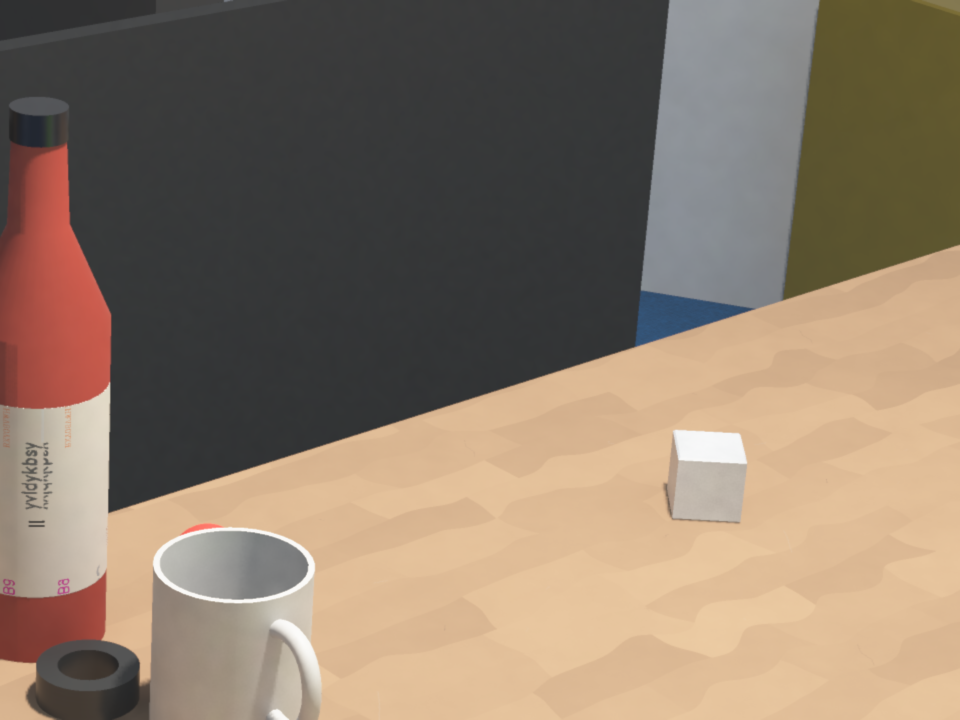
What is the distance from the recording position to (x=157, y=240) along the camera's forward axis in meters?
2.067

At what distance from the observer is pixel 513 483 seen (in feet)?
5.650

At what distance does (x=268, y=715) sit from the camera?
1.394m

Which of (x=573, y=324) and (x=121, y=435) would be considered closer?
(x=121, y=435)

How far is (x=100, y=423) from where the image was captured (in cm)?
144.8

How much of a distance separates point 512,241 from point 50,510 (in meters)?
0.949

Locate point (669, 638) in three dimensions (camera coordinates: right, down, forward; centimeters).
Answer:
(10.7, 15.7, 155.2)

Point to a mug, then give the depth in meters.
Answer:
[233, 637], 1.370 meters

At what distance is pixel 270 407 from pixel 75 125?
0.333 m

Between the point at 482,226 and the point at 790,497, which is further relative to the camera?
the point at 482,226

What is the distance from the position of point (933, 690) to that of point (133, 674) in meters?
0.439

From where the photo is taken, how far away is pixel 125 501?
7.001 feet

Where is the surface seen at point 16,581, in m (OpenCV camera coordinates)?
(-0.245, 0.117, 1.458)

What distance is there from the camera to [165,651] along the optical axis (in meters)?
1.390

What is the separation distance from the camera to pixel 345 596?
5.153 feet

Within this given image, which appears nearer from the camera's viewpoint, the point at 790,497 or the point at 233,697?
the point at 233,697

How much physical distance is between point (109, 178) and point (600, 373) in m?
0.401

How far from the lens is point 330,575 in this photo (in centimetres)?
159.3
